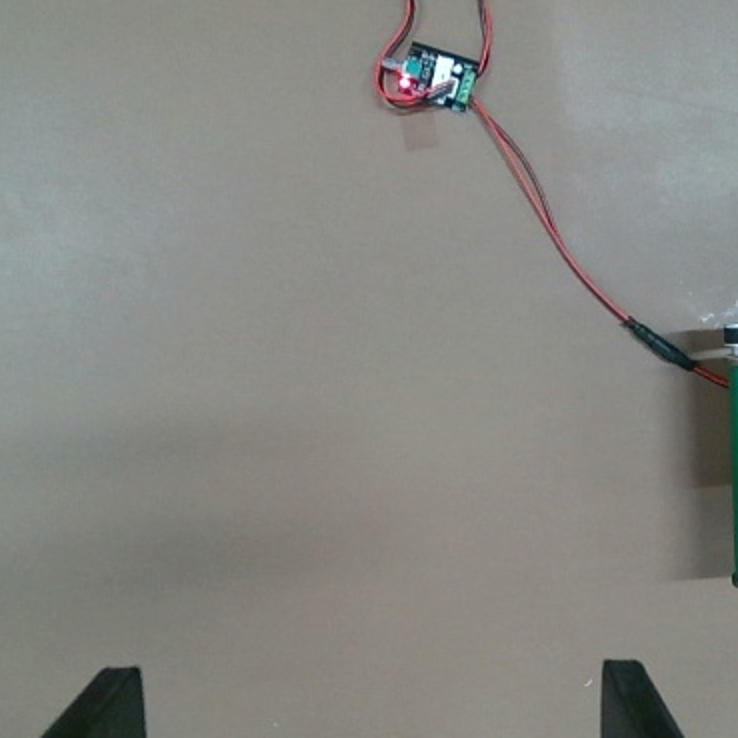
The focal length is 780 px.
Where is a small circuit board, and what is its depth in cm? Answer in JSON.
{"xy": [441, 71], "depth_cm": 52.7}
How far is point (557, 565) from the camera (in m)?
0.587
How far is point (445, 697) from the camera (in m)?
0.606
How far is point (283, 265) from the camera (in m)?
0.557
